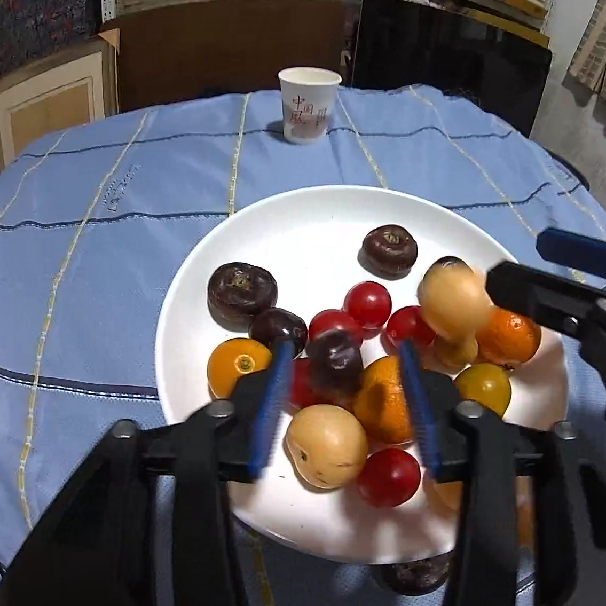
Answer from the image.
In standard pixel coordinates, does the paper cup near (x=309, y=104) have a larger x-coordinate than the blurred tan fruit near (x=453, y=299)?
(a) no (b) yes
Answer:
a
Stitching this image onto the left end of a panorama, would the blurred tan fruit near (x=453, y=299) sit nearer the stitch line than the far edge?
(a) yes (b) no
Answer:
a
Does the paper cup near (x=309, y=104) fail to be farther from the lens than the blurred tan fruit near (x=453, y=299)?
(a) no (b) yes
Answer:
a
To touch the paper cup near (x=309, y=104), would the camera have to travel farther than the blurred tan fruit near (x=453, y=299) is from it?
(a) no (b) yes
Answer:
b
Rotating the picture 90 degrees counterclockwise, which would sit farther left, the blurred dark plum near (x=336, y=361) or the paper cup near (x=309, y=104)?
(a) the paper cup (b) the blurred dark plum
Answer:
a
